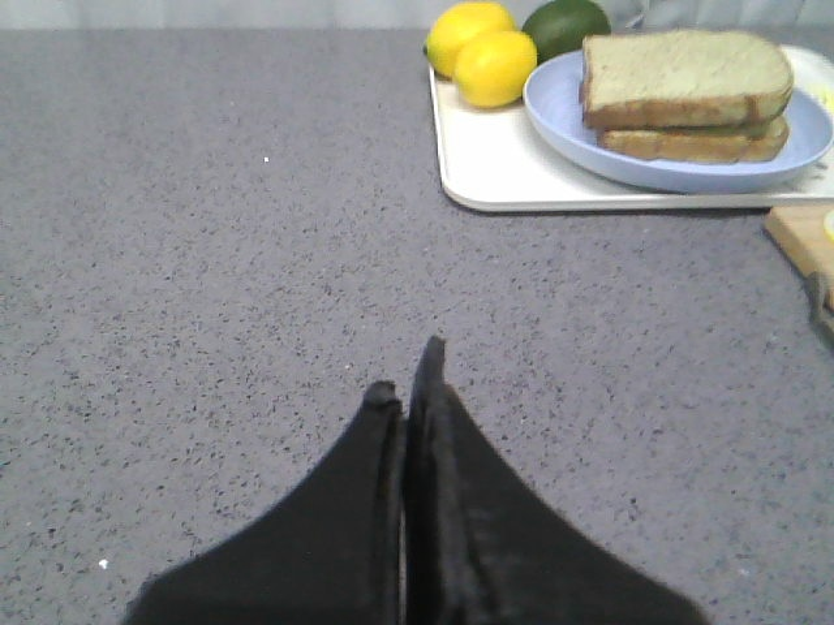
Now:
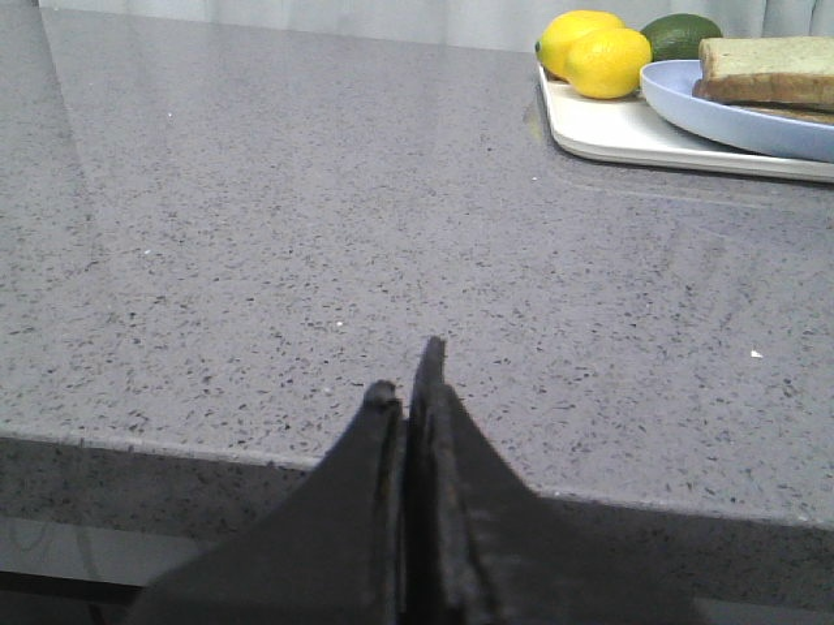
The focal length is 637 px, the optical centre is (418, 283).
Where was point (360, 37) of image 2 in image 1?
[244, 27]
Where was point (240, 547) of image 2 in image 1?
on the gripper
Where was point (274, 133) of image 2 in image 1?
[165, 218]
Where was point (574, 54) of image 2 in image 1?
[459, 67]
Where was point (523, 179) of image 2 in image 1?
[415, 252]
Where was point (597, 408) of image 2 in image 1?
hidden
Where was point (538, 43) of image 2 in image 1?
[426, 46]
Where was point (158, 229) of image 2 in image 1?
[64, 398]
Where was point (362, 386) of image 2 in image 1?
hidden
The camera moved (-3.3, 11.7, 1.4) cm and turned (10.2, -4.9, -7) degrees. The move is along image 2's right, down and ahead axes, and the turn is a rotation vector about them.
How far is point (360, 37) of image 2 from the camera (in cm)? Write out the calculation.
Match in image 1: (244, 27)
Lens distortion: small
With the camera's turn undone = (244, 27) rotated by (-10.2, 4.9, 7) degrees = (332, 140)
Disparity in y = 140 - 37 = 103 px
Pixels from centre = 140 - 283 = -143 px
Depth = (focal length · move down - pixels from centre · move ahead) / disparity = (637 · 11.7 - (-143) · 1.4) / 103 = (7452.9 - (-200.2)) / 103 = 7653.1 / 103 = 74.3 cm
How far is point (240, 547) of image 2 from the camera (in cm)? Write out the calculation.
Match in image 1: it moves with the camera, so can't triangulate
Depth by eye ≈ 6.5 cm
